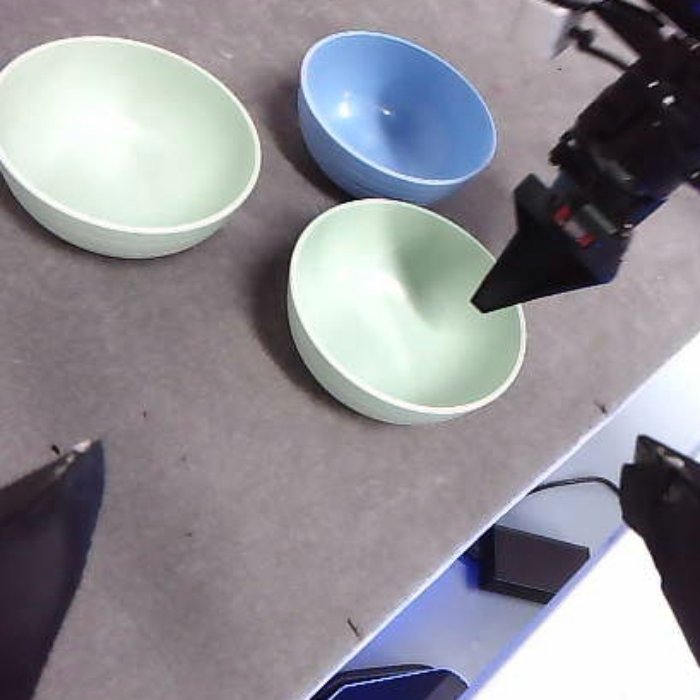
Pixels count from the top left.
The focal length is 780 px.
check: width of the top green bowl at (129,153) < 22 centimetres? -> yes
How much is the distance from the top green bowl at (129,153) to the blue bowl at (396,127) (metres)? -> 0.199 metres
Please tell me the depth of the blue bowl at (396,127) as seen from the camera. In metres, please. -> 0.564 metres
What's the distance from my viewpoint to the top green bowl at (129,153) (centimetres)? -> 45.2 centimetres
